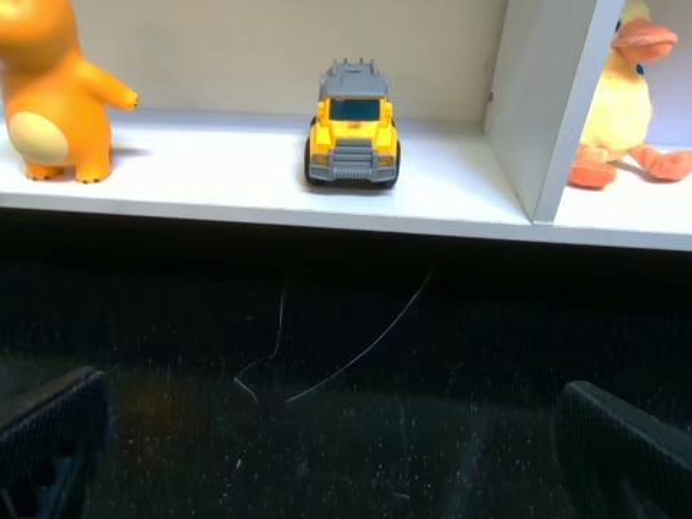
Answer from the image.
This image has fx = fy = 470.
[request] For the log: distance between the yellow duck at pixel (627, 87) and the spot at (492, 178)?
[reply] 10.7 cm
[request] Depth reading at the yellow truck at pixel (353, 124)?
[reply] 29.3 cm
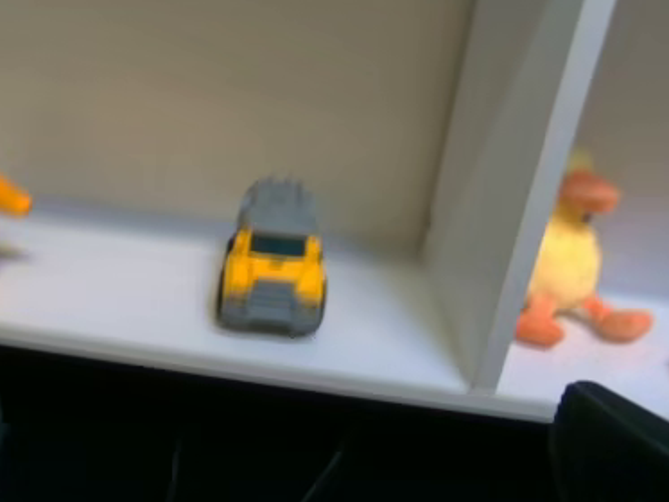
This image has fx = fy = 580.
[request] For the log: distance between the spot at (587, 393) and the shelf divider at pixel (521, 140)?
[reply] 22.3 cm
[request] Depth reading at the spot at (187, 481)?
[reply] 34.6 cm
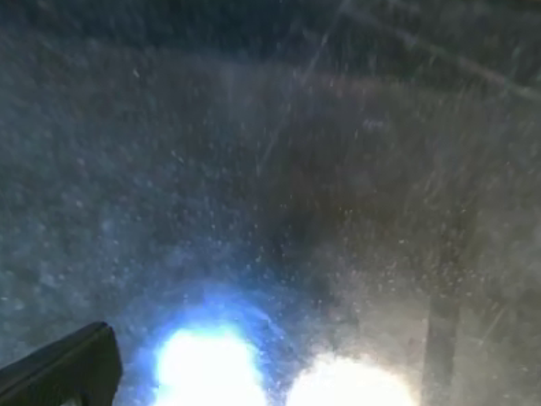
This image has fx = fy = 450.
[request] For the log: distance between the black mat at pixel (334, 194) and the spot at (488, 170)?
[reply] 9.9 cm
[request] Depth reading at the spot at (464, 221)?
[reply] 26.7 cm
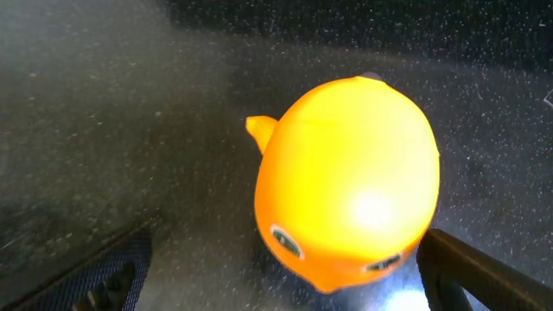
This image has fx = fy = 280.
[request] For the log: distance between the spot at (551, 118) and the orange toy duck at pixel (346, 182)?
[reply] 22.0 cm
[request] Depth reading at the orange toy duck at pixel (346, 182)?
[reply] 7.3 cm
